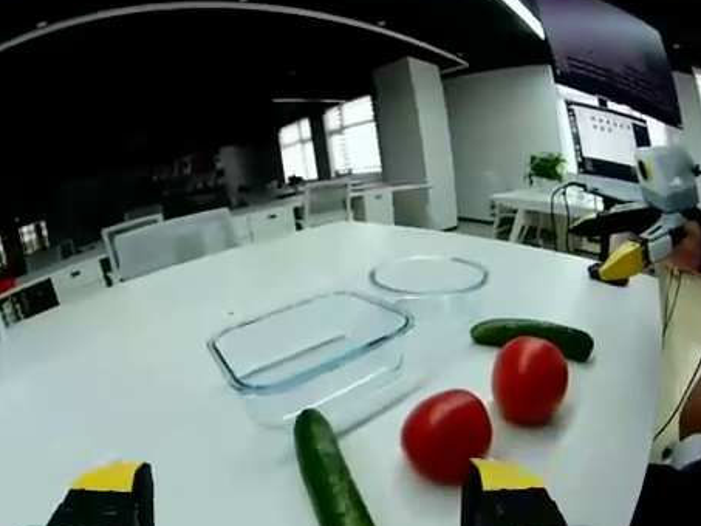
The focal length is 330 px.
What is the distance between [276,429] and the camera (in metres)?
0.261

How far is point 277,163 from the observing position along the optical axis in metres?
4.272

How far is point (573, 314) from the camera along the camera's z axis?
410 mm

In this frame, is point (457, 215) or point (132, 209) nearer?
point (132, 209)

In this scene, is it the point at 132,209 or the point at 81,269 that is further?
the point at 132,209

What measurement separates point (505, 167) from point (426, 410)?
4.942m

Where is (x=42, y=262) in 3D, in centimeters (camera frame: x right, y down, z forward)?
(-311.5, -14.2, 225.0)

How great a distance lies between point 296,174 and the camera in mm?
4708

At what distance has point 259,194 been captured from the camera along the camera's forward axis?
13.436 ft

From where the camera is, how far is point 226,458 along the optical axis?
224 mm

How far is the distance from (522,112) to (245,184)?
396.3 centimetres

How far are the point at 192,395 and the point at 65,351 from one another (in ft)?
1.248

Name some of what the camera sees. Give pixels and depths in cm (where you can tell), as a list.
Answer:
- round glass bowl (427, 277)
- rectangular glass dish (311, 342)
- white desk (126, 393): 31.4 cm

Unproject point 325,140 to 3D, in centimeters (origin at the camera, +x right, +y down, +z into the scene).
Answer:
(-35.2, -200.8, 506.6)

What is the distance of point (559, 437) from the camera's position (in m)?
0.208

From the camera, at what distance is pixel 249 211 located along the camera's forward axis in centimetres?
276.5

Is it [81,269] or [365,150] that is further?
[365,150]

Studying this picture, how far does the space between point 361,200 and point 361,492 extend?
120.95 inches
